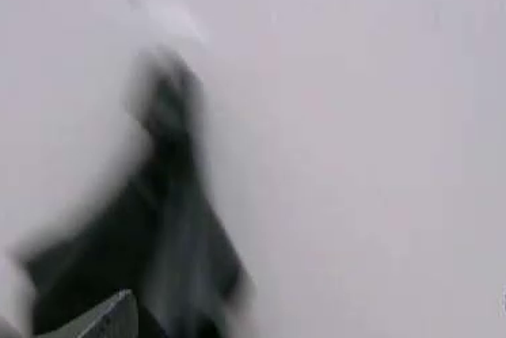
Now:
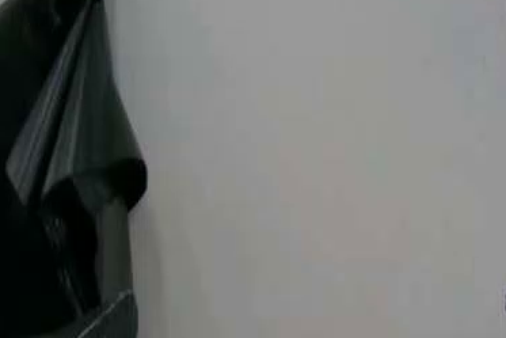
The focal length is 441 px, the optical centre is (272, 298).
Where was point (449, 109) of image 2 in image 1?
[464, 87]
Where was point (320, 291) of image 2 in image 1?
[370, 282]
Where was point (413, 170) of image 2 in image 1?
[438, 151]
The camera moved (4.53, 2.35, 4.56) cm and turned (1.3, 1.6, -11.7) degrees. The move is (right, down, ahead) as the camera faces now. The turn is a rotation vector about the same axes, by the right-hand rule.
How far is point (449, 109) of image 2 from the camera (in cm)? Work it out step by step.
Match in image 1: (464, 87)
Lens distortion: small, but non-square pixels can throw off triangulation
Depth ≈ 40.8 cm
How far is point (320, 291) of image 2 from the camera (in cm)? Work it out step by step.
Match in image 1: (370, 282)
Lens distortion: small
Without the rotation = (370, 282) rotated by (-1.3, -1.6, 11.7) degrees = (357, 311)
Disparity in x = 357 − 320 = 37 px
Pixels from centre = 357 − 272 = 85 px
Depth = (focal length × move right − pixels from centre × move ahead) ÷ disparity = (441 × 4.53 − 85 × 4.56) ÷ 37 = (1997.73 − 387.6) ÷ 37 = 1610.13 ÷ 37 = 43.5 cm
